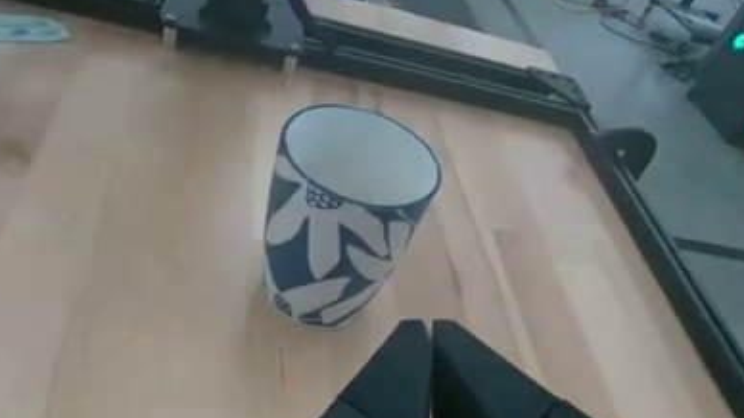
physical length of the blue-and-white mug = 125 mm
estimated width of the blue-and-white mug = 76 mm
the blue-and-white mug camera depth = 348 mm
